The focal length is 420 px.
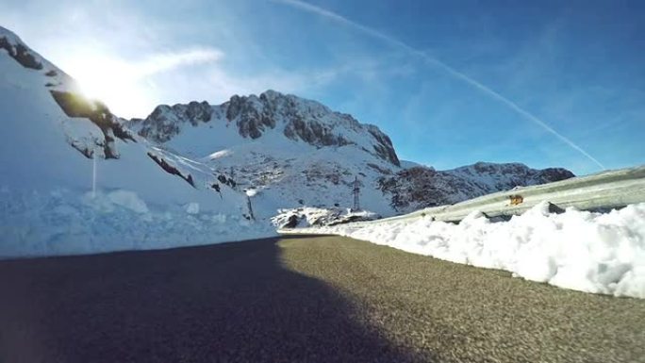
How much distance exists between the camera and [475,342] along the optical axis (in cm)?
273

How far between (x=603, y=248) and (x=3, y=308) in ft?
19.0

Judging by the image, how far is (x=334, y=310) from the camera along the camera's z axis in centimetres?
377

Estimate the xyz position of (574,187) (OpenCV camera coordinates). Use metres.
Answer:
(6.15, 0.14, 10.26)

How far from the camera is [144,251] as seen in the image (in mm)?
11758

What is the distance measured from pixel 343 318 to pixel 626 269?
2751 mm

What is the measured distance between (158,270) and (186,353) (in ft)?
16.2

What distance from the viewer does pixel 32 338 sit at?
9.49 feet

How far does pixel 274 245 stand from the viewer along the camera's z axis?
15.1 meters

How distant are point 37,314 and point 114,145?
64.4 ft

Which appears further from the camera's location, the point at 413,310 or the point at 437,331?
the point at 413,310

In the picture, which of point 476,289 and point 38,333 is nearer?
point 38,333

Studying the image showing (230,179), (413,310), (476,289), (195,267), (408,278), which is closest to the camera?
(413,310)

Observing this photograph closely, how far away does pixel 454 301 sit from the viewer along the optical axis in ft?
13.3

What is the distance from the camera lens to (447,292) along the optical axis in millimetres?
4457

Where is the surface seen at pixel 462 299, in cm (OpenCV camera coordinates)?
(137, 115, 412)

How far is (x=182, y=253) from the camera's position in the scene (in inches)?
442

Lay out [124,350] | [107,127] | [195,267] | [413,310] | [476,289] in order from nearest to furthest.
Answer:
1. [124,350]
2. [413,310]
3. [476,289]
4. [195,267]
5. [107,127]

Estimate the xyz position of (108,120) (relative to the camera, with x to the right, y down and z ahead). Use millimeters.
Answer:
(-11909, -3418, 23453)

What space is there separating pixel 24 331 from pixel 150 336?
0.95 metres

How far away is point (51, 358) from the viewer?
2518 mm

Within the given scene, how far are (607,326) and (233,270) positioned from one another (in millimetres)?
5495

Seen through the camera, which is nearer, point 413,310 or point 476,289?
point 413,310
